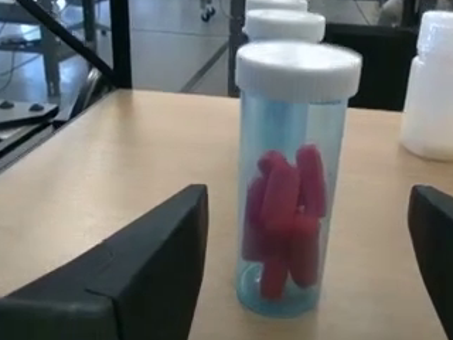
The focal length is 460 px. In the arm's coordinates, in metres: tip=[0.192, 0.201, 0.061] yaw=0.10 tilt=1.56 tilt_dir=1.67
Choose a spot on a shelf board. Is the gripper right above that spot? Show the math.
Shelf board: at (24, 218)
Where the gripper would land: (306, 226)
Error right in the picture ≈ -0.084 m
Error up in the picture ≈ 0.031 m
Picture right, in the arm's axes = (cos(yaw), sin(yaw)) = (cos(0.10), sin(0.10)) = (0.995, 0.100)
Picture up, in the arm's axes = (-sin(yaw), cos(yaw)) = (-0.100, 0.995)
Move = error right · picture right + error up · picture up = -0.084 · (0.995, 0.100) + 0.031 · (-0.100, 0.995) = (-0.087, 0.022) m
Goal = tip + move = (0.192, 0.201) + (-0.087, 0.022) = (0.105, 0.223) m
Distance to move = √((-0.087)² + 0.022²) = 0.090 m
Lined up (within 0.02 m)? 0.090 ≥ 0.02, so no
